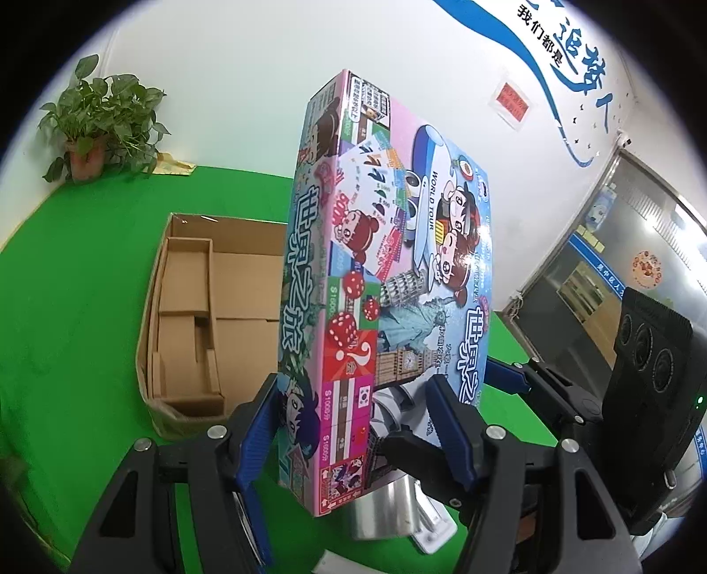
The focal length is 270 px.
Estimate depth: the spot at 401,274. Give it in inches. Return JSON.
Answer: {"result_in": 4.5}
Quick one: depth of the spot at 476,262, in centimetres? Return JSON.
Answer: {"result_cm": 15.3}
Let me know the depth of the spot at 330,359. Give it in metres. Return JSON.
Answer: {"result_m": 0.093}
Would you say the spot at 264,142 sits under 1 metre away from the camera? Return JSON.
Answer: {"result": true}
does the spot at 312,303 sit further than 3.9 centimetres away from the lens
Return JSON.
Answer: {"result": true}
